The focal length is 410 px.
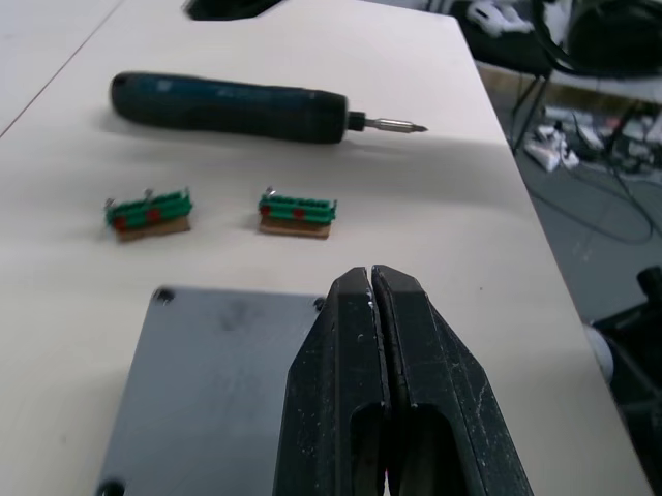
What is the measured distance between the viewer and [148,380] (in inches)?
5.10

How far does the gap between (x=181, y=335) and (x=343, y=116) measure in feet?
0.734

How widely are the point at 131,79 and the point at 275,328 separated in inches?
9.88

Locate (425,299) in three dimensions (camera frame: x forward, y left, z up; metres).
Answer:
(0.074, -0.017, -0.009)

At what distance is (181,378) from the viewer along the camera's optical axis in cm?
13.1

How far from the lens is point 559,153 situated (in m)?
1.397

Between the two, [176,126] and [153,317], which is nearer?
[153,317]

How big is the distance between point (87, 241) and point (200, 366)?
0.150 meters

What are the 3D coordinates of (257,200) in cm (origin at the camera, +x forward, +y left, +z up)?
(27.7, 5.0, 3.1)

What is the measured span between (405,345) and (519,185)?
315 mm

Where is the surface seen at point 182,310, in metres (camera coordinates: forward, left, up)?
(0.147, 0.054, -0.023)

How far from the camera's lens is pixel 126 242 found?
0.792ft

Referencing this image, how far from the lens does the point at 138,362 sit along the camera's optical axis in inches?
5.24

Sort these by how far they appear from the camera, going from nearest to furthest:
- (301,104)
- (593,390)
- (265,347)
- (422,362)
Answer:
(422,362) → (265,347) → (593,390) → (301,104)

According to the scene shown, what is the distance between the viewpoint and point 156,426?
12.2 cm

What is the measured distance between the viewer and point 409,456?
61 millimetres

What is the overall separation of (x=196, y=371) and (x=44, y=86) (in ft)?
1.076

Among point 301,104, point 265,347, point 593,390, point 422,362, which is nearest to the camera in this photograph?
point 422,362

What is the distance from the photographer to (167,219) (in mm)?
239

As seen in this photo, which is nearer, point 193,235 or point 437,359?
point 437,359

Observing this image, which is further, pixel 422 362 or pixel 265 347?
pixel 265 347

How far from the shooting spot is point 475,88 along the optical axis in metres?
0.441

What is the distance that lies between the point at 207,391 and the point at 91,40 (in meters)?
0.412
